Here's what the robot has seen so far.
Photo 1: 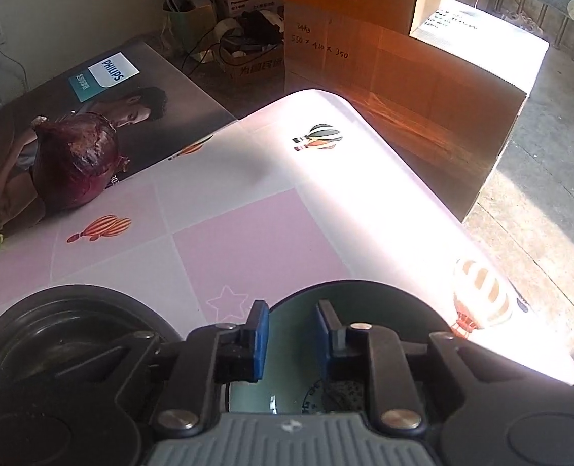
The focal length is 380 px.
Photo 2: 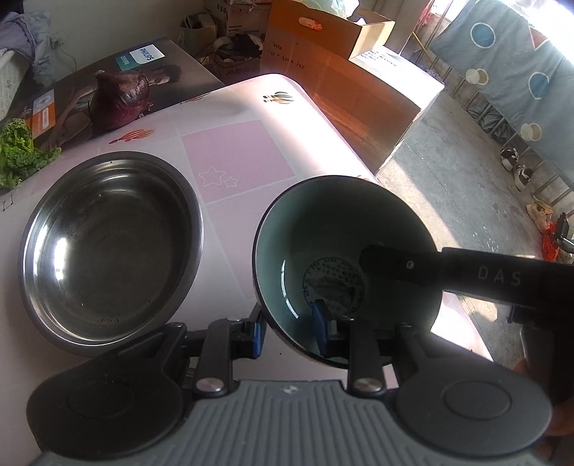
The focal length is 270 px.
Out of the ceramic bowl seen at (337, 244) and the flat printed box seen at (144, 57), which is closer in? Pretty sure it's the ceramic bowl.
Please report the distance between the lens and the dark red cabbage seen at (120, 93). About 26.1 centimetres from the camera.
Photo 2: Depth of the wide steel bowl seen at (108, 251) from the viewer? Looks like 19.2 centimetres.
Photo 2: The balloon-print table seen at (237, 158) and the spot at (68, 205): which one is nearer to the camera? The spot at (68, 205), it seems.
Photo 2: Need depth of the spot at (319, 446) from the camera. The spot at (319, 446) sits about 4.1 centimetres away.
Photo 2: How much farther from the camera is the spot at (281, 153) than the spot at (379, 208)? The spot at (281, 153) is 12.5 centimetres farther back.
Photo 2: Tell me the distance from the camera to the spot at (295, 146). Depth: 29.3 centimetres.
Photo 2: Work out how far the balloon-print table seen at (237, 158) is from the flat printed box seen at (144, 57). Straight line: 43.7 centimetres.
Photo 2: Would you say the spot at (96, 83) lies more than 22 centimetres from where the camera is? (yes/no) Yes.
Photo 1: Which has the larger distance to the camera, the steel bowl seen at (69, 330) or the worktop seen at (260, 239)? The farther one is the worktop.
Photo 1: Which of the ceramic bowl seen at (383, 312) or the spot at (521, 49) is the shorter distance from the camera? The ceramic bowl seen at (383, 312), I think.
